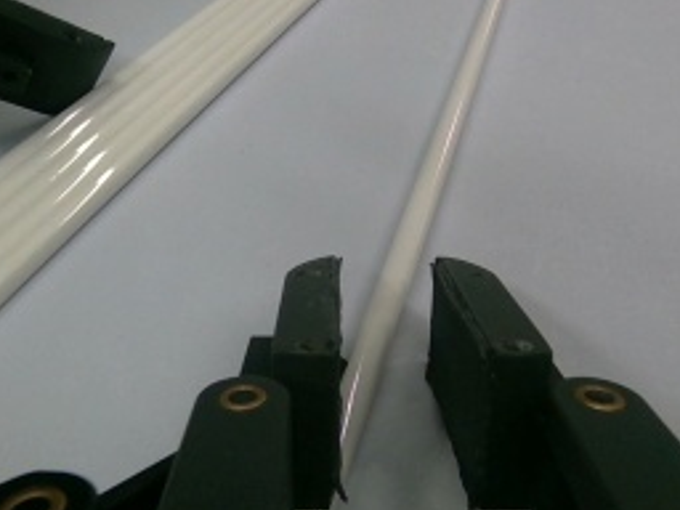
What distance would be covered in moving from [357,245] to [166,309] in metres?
0.043

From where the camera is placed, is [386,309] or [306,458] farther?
[386,309]

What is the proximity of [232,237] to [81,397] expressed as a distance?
0.045 meters

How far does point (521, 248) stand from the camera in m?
0.122

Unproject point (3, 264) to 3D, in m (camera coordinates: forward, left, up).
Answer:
(0.128, 0.075, -0.002)

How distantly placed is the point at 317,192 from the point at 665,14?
110 millimetres

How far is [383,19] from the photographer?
167 mm

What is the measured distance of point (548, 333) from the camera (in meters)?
0.111

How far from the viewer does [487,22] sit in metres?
0.163

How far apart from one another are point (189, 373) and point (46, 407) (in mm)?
29

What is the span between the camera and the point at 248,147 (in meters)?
0.144

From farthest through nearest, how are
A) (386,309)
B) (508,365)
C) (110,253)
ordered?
(110,253) > (386,309) > (508,365)

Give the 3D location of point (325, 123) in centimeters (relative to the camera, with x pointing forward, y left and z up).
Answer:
(14.6, 0.4, 3.3)

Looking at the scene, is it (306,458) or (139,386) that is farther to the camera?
(139,386)

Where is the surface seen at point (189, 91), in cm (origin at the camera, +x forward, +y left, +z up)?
(15.3, 4.0, 4.3)

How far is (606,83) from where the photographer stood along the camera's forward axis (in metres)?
0.146

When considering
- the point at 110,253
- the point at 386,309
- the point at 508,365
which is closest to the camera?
the point at 508,365

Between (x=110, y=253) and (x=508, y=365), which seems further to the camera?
(x=110, y=253)

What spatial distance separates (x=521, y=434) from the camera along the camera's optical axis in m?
0.070

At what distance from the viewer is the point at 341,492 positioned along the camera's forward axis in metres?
0.089

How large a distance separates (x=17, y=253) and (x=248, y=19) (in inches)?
3.54

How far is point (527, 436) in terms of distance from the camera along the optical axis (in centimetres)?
7.0

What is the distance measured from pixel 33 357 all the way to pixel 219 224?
48 mm
